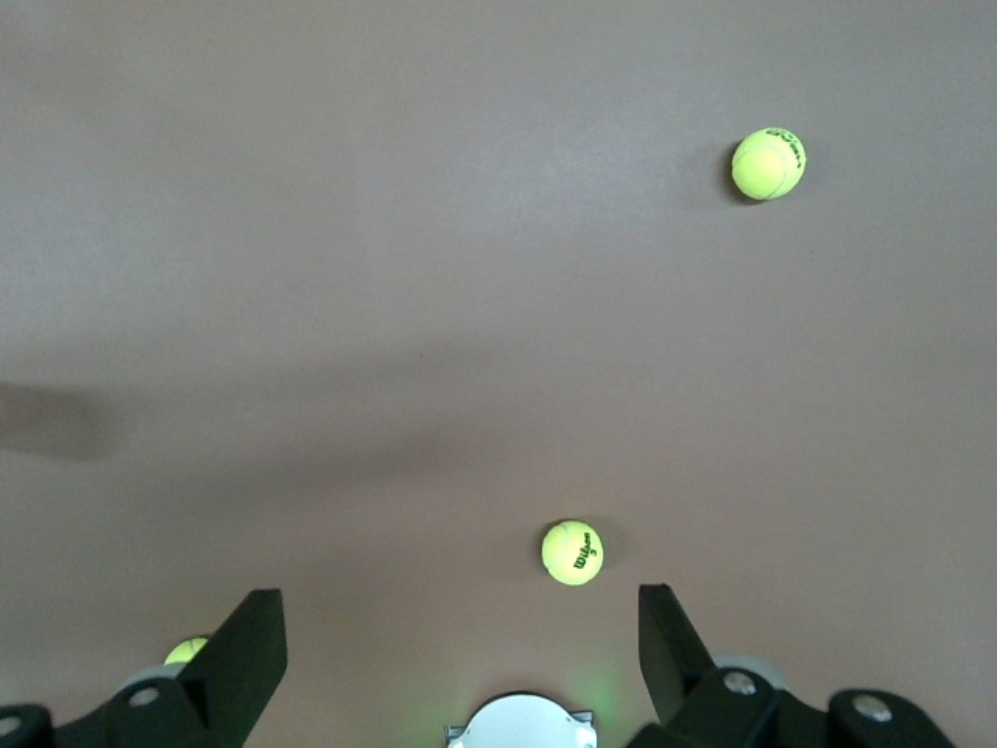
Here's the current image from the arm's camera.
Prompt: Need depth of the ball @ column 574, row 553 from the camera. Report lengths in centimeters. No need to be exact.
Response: 65

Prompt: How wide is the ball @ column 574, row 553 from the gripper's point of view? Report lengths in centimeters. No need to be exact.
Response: 7

